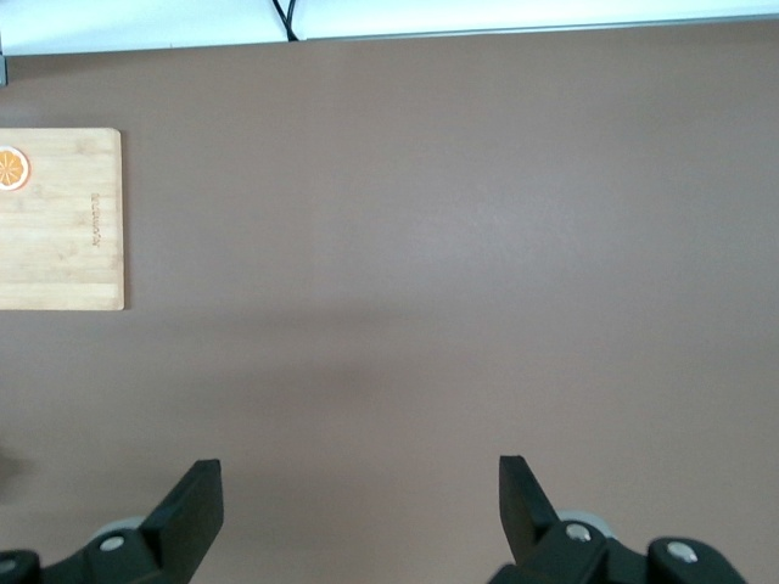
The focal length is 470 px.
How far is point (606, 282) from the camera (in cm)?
60.1
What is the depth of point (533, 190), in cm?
59.9
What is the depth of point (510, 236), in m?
0.60
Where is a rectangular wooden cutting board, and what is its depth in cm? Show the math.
Location: (61, 194)
Endpoints: (62, 129), (62, 309)
Apparent span = 309 - 129 = 180 px
Physical span ≈ 23.9 cm
Distance from the camera = focal length · physical span / apparent span = 470 · 23.9 / 180 = 62.4 cm
